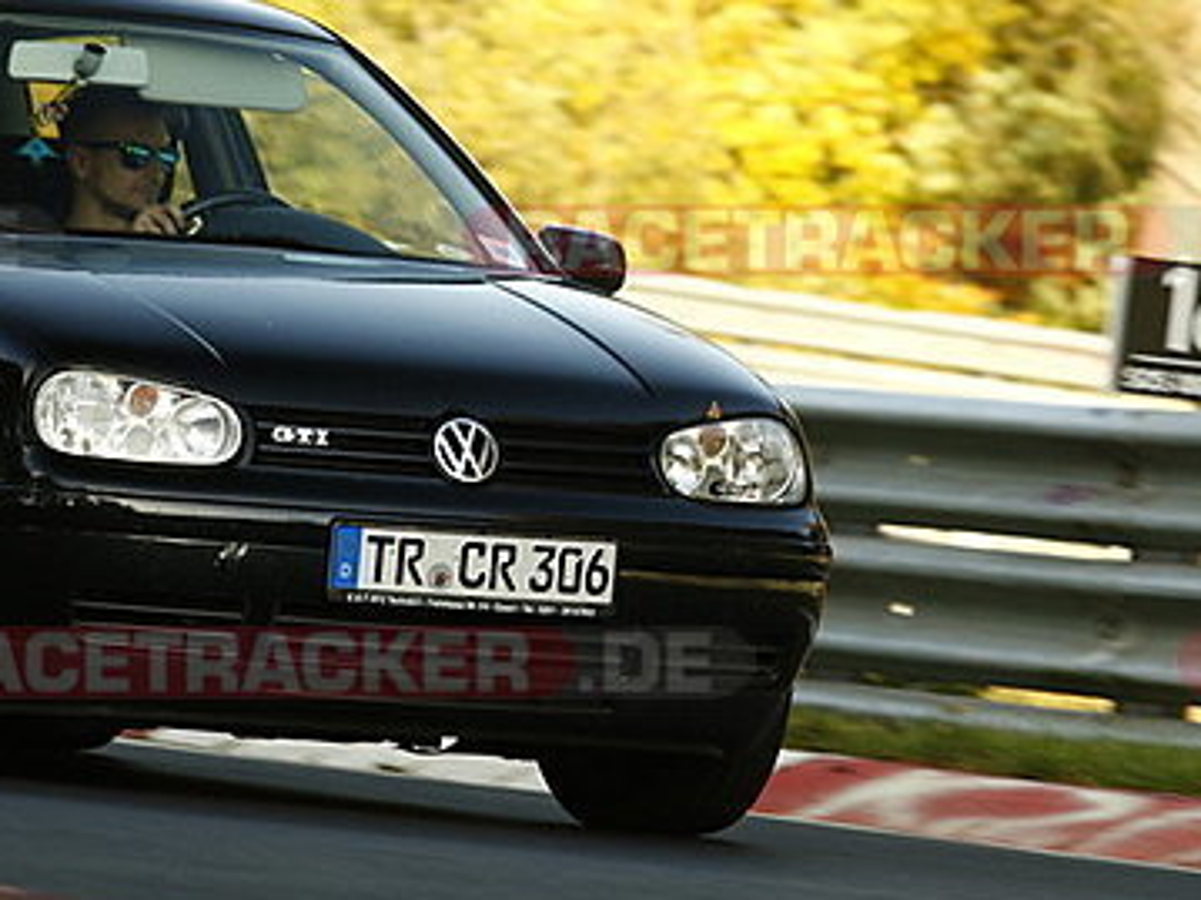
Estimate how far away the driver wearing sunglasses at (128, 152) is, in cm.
1901.6
